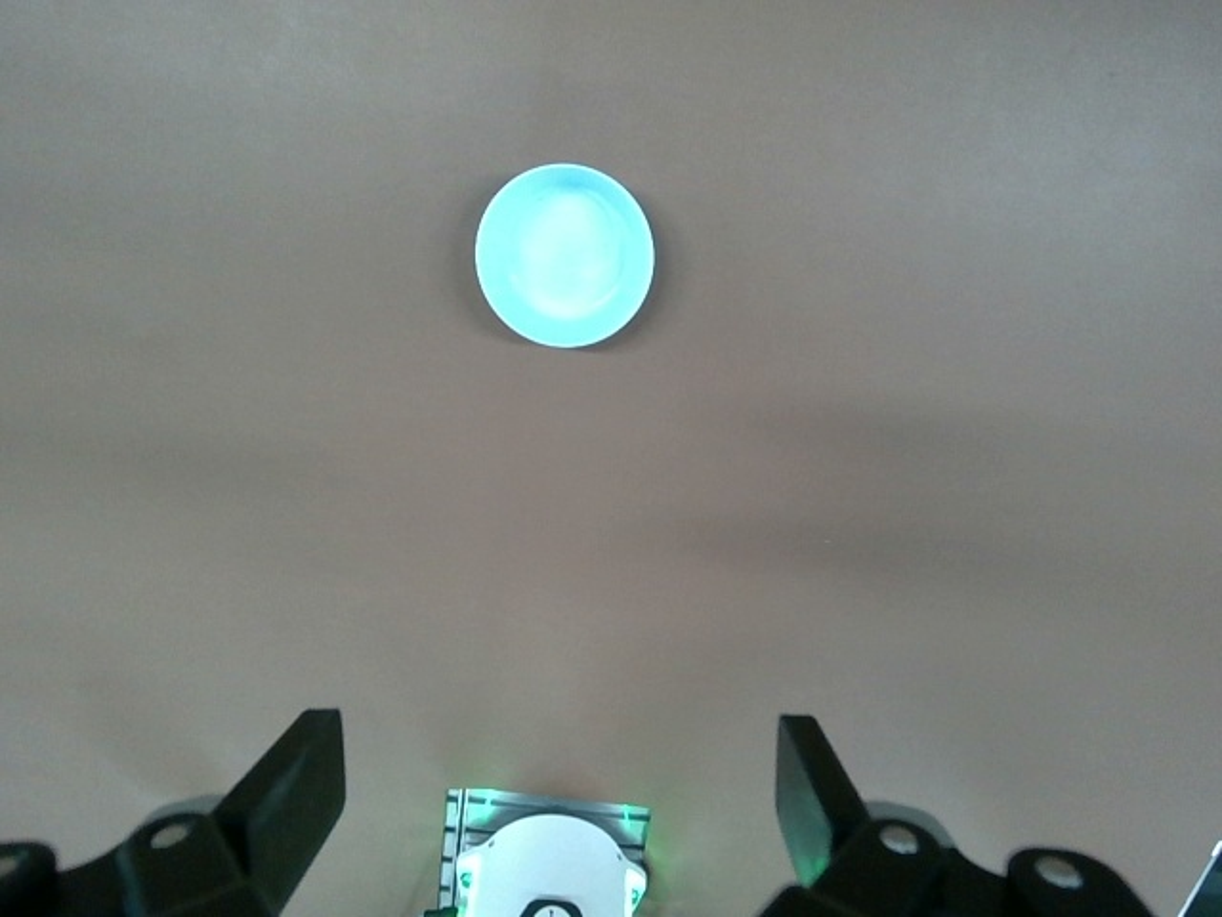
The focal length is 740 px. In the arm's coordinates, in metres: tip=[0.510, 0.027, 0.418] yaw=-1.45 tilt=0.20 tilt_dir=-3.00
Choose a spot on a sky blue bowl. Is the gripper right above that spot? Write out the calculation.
Sky blue bowl: pixel (562, 239)
Going straight down, the gripper lands at: (592, 366)
Gap right in the picture ≈ -0.020 m
Gap up in the picture ≈ 0.093 m
Picture right, in the arm's axes = (cos(yaw), sin(yaw)) = (cos(-1.45), sin(-1.45)) = (0.121, -0.993)
Picture up, in the arm's axes = (-sin(yaw), cos(yaw)) = (0.993, 0.121)
Move = gap right · picture right + gap up · picture up = -0.020 · (0.121, -0.993) + 0.093 · (0.993, 0.121) = (0.090, 0.031) m
Target = tip + move = (0.510, 0.027) + (0.090, 0.031) = (0.600, 0.058) m
Length of the move = √(0.090² + 0.031²) = 0.095 m
Lined up (within 0.02 m)? 0.095 ≥ 0.02, so no
